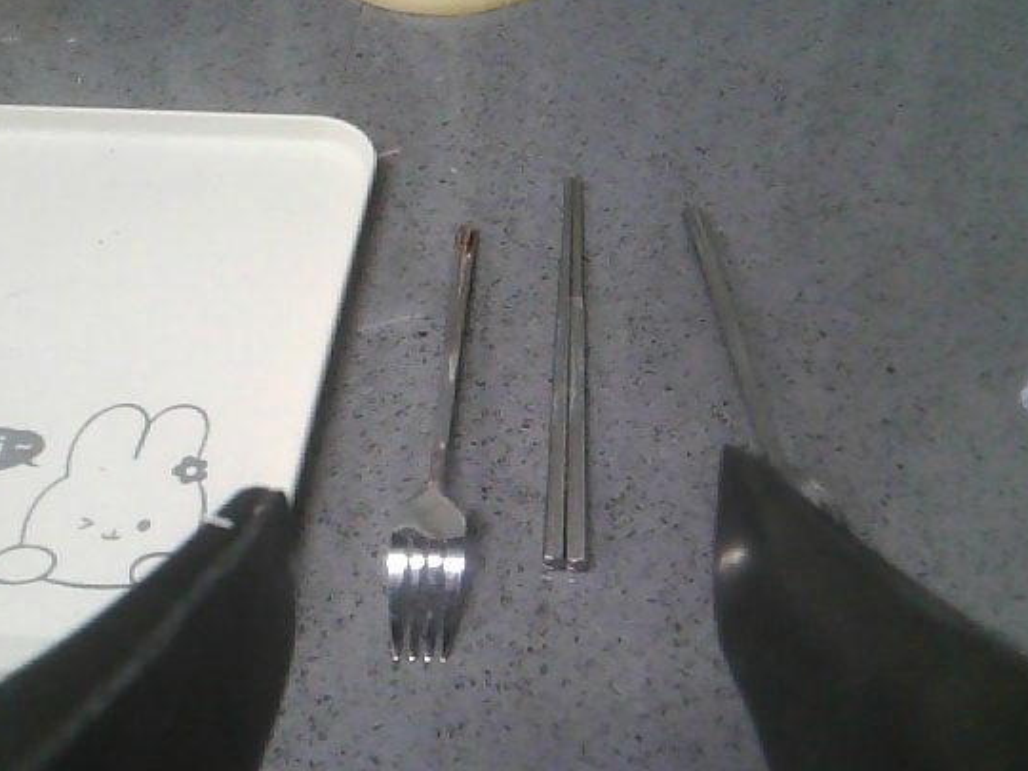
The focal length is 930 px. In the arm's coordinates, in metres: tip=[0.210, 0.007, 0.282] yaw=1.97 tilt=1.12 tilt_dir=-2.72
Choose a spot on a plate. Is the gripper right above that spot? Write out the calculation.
Plate: at (118, 280)
Where the gripper would land: below the picture
Error right in the picture ≈ -0.166 m
Error up in the picture ≈ 0.216 m
Picture right, in the arm's axes = (cos(yaw), sin(yaw)) = (cos(1.97), sin(1.97)) = (-0.389, 0.921)
Picture up, in the arm's axes = (-sin(yaw), cos(yaw)) = (-0.921, -0.389)
Move = error right × picture right + error up × picture up = -0.166 × (-0.389, 0.921) + 0.216 × (-0.921, -0.389) = (-0.134, -0.237) m
Target = tip + move = (0.210, 0.007) + (-0.134, -0.237) = (0.076, -0.230) m
Length of the move = √((-0.134)² + (-0.237)²) = 0.272 m
Lined up (within 0.02 m)? 0.272 ≥ 0.02, so no
